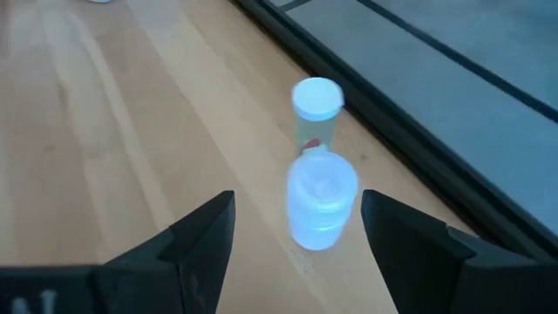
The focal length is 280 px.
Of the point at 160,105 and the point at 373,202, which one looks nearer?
the point at 373,202

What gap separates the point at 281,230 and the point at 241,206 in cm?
3.1

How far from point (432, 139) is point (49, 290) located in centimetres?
20.0

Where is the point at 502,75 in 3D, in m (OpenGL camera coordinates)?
(1.095, 0.394, -1.367)

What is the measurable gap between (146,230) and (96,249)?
0.106 ft

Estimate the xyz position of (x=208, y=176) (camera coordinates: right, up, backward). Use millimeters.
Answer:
(-49, -14, -199)

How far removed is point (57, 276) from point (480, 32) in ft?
6.640

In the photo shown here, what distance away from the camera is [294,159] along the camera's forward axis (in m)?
0.201

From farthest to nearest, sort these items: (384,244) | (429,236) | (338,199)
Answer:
(338,199)
(384,244)
(429,236)

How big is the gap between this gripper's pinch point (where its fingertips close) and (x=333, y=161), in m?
0.029

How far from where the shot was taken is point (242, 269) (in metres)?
0.164

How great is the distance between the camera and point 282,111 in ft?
0.739

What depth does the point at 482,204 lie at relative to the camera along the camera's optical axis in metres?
0.161

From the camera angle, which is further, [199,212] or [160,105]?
[160,105]

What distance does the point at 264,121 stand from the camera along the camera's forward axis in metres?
0.221

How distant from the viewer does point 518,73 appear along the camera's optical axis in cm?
136.8

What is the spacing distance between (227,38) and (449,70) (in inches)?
58.32

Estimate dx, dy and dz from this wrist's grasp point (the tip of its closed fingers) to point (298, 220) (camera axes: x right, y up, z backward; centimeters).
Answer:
(-0.1, -1.3, -3.0)

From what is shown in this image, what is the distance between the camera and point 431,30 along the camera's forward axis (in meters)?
1.593

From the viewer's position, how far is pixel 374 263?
0.159 meters

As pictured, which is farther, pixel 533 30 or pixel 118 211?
pixel 533 30

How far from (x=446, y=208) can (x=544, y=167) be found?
51.64 inches

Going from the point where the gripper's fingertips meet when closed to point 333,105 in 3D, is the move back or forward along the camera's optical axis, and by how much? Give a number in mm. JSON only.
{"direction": "forward", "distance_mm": 38}

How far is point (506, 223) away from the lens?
0.154 metres

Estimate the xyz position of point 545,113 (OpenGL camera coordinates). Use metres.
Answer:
(1.183, 0.187, -1.242)

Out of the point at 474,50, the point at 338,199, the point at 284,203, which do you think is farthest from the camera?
the point at 474,50

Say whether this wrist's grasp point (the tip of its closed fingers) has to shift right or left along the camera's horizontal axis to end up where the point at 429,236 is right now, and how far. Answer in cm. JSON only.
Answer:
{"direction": "right", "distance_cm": 2.7}
